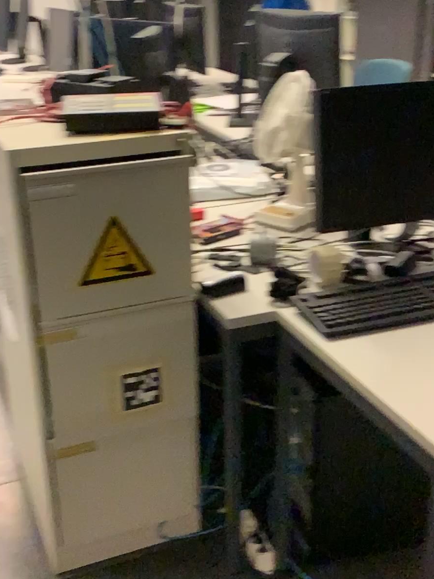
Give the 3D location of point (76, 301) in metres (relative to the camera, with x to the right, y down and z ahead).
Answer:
(-0.31, 0.03, 1.71)

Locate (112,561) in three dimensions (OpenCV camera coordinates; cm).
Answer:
(-27, 71, 204)

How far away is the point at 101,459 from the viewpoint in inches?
75.9

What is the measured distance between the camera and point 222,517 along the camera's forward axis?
2.20 m

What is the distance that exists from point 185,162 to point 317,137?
36 centimetres

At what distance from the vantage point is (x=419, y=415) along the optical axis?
135 cm

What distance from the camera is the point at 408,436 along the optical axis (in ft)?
4.24

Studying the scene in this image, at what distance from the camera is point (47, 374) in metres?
1.74

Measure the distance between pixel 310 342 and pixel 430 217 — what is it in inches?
25.6

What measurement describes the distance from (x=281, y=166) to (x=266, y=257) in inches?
11.9

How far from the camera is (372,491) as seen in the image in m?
2.03

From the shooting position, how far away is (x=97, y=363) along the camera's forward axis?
5.86 feet

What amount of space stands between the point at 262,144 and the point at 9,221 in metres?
0.84

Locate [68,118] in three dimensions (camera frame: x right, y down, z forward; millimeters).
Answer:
(-329, -379, 1712)

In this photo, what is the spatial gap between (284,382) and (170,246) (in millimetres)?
468

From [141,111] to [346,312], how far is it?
636mm

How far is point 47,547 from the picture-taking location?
1992mm

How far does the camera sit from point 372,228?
6.77 ft
